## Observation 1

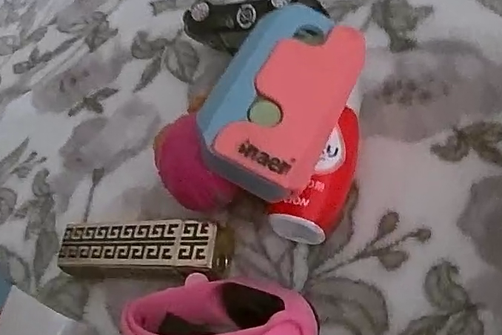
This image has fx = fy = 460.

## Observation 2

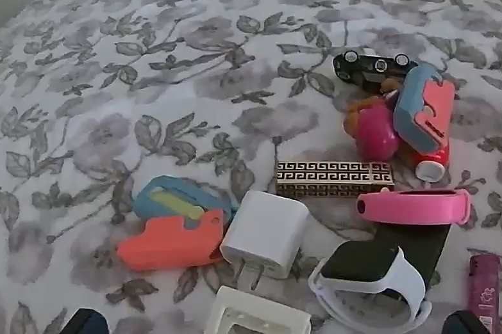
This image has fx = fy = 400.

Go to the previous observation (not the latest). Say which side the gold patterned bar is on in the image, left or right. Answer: Left.
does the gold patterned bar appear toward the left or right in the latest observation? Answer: Right.
